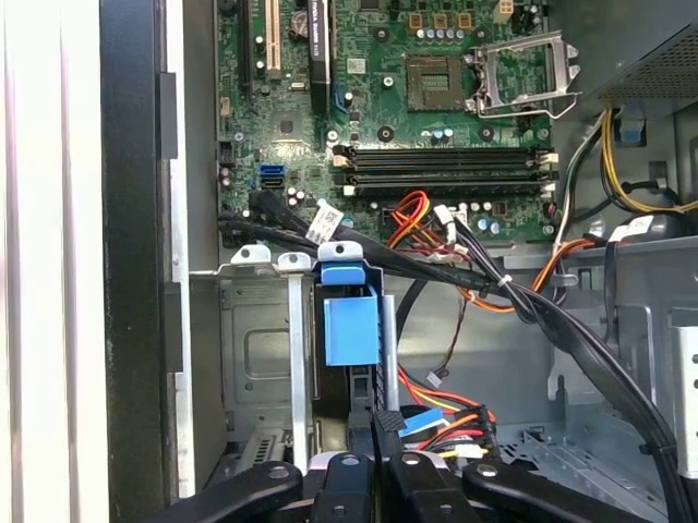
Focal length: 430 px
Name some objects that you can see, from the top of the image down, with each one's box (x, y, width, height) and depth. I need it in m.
1. green motherboard: [217, 0, 337, 244]; 0.317 m
2. black RAM slot: [238, 0, 14, 101]; 0.302 m
3. metal CPU socket bracket: [465, 32, 115, 88]; 0.317 m
4. blue plastic latch: [618, 102, 28, 44]; 0.337 m
5. yellow wire: [602, 110, 96, 102]; 0.301 m
6. black RAM slot: [334, 146, 207, 27]; 0.308 m
7. black RAM slot: [334, 172, 223, 27]; 0.283 m
8. black cable bundle: [219, 191, 285, 104]; 0.245 m
9. black cable bundle: [457, 222, 241, 300]; 0.232 m
10. blue plastic latch: [321, 262, 45, 23]; 0.164 m
11. blue plastic latch: [324, 295, 56, 71]; 0.169 m

